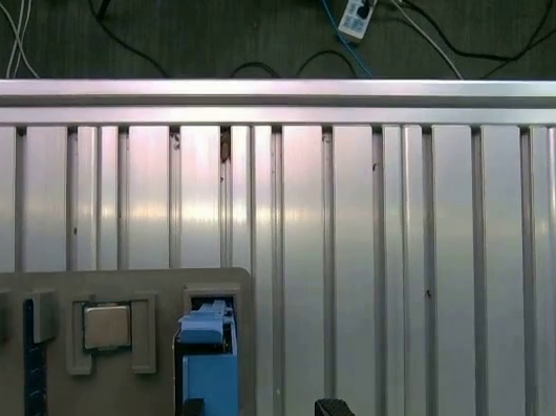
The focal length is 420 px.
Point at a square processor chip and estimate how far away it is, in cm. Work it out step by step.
Location: (108, 326)
Endpoints: (84, 326), (130, 326)
Span in the image = 130 - 84 = 46 px
Real span ≈ 3.3 cm
Depth = focal length × real span / span in the image = 420 × 3.3 / 46 = 30.1 cm
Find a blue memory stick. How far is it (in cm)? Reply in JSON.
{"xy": [34, 367], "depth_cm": 29.4}
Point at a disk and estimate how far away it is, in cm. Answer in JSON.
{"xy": [211, 362], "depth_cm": 16.2}
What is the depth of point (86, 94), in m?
0.324
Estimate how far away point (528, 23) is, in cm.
121.4
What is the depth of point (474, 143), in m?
0.335
